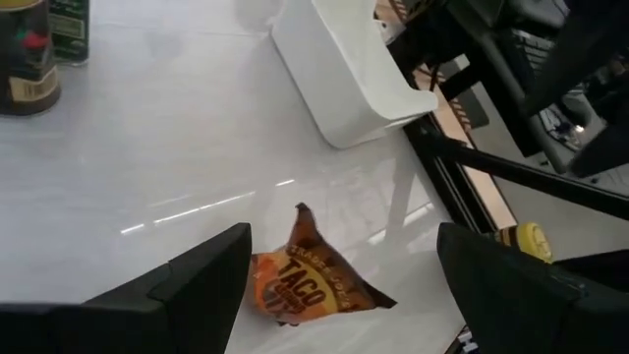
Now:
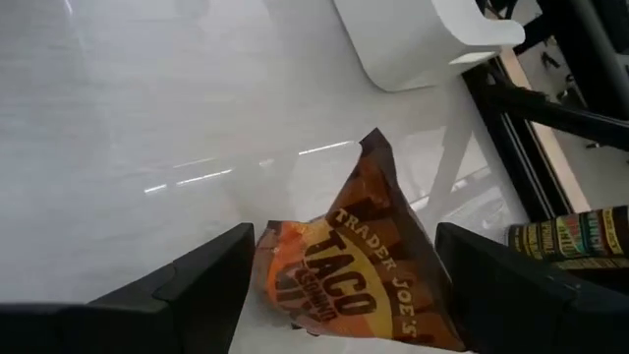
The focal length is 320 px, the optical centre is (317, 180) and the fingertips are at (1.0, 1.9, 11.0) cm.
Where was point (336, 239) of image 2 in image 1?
[294, 262]
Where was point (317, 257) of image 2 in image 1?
[285, 275]
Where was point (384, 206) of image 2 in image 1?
[317, 240]
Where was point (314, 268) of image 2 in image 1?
[285, 282]
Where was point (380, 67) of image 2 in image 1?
[333, 134]
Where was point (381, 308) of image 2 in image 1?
[329, 296]
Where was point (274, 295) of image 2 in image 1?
[263, 305]
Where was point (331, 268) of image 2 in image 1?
[295, 280]
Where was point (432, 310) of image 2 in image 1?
[354, 290]
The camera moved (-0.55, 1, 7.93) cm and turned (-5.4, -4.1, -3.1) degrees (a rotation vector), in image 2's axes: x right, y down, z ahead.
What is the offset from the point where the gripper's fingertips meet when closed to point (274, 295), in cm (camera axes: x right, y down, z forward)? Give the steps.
Match in image 1: (263, 305)
Lens distortion: small
Corrected for the turn = (263, 305) rotated by (5.4, 4.1, 3.1) degrees = (282, 268)
Shift in y = 268 − 295 = -27 px
Pixels from centre = 268 − 180 = 88 px
Depth = (focal length × move down − pixels from centre × move ahead) / shift = (320 × 1 − 88 × 7.93) / (-27) = (320 − 697.84) / (-27) = -377.84 / (-27) = 14.0 cm
Right of the camera = (x − centre x) × depth / focal length = (274 − 317) × 14.0 / 320 = -1.9 cm
Down from the camera = (y − centre y) × depth / focal length = (295 − 180) × 14.0 / 320 = 5.0 cm
Offset = (right, down, depth) − fingertips = (-1.9, 5.0, 14.0) − (1.0, 1.9, 11.0) = (-2.9, 3.1, 3.0) cm
Between the fingers? no
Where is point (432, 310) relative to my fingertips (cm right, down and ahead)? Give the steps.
Match in image 1: (354, 290)
Lens distortion: small
Corrected for the turn = (354, 290) rotated by (5.4, 4.1, 3.1) degrees = (371, 261)
Shift in x = 371 − 432 = -61 px
Pixels from centre = 371 − 317 = 54 px
Depth = (focal length × move right − pixels from centre × move ahead) / shift = (320 × (-0.55) − 54 × 7.93) / (-61) = (-176 − 428.22) / (-61) = -604.22 / (-61) = 9.9 cm
Right of the camera = (x − centre x) × depth / focal length = (432 − 317) × 9.9 / 320 = 3.6 cm
Down from the camera = (y − centre y) × depth / focal length = (310 − 180) × 9.9 / 320 = 4.0 cm
Offset = (right, down, depth) − fingertips = (3.6, 4.0, 9.9) − (1.0, 1.9, 11.0) = (2.6, 2.1, -1.1) cm
Between the fingers? maybe
